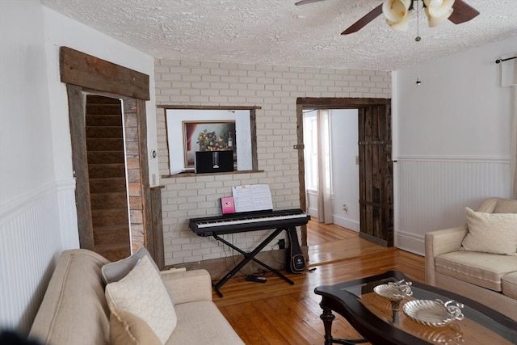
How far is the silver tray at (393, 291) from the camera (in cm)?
225.6
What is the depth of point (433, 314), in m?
1.979
